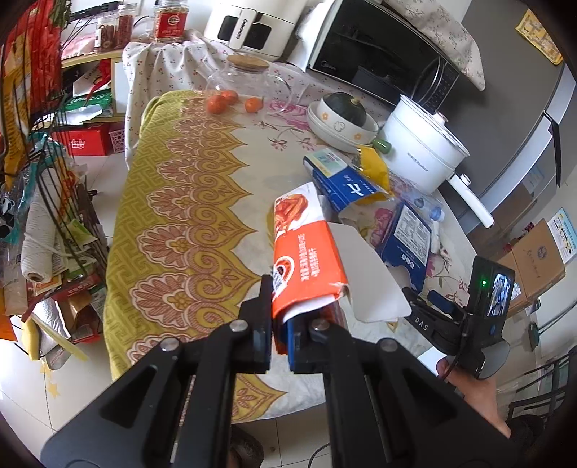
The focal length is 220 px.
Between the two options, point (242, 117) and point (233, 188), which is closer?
point (233, 188)

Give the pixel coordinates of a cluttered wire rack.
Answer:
(39, 180)

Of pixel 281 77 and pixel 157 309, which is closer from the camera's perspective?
pixel 157 309

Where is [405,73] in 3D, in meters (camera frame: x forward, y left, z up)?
(0.428, -0.350, 0.422)

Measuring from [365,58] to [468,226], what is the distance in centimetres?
61.8

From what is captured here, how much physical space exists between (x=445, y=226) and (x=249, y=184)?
1.590 feet

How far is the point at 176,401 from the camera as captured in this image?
0.048 meters

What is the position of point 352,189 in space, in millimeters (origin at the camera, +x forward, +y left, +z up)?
(256, -89, 45)

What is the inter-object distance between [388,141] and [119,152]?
87.4 cm

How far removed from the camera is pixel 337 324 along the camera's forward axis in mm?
79

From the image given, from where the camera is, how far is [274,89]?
0.492m

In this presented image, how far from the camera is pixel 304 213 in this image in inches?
5.10

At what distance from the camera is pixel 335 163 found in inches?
11.59

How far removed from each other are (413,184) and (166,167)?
0.512 metres

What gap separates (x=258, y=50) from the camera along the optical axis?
43.8 centimetres

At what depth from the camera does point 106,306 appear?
0.152 m

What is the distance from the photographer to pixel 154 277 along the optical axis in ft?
0.607

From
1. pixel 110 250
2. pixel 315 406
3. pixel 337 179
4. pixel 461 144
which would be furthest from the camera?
pixel 461 144

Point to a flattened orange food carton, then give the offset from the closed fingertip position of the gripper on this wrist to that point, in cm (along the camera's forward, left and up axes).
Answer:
(304,259), offset (-3.1, -1.2, 2.0)

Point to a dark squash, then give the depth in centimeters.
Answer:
(342, 111), 39.4 centimeters

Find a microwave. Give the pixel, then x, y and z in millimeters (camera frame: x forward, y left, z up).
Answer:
(382, 57), at (396, -264, 431)
